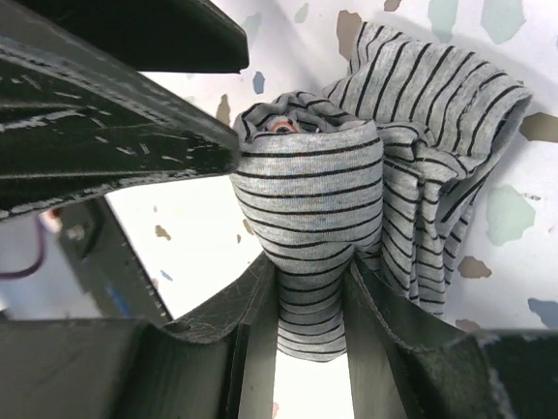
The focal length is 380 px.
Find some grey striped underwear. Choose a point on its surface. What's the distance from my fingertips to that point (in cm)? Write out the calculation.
Where the fingertips would meet: pixel (312, 256), depth ≈ 14.9 cm
Grey striped underwear: pixel (369, 170), depth ≈ 10.4 cm
Forward = object depth - fingertip depth = 10.4 - 14.9 = -4.5 cm
Right of the fingertips ≈ 1.6 cm
Down from the fingertips ≈ -2.9 cm
Distance = √(forward² + right² + down²) = √((-4.5)² + 1.6² + (-2.9)²) = 5.6 cm
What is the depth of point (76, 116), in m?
0.078
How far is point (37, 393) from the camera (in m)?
0.030
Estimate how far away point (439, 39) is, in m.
0.120
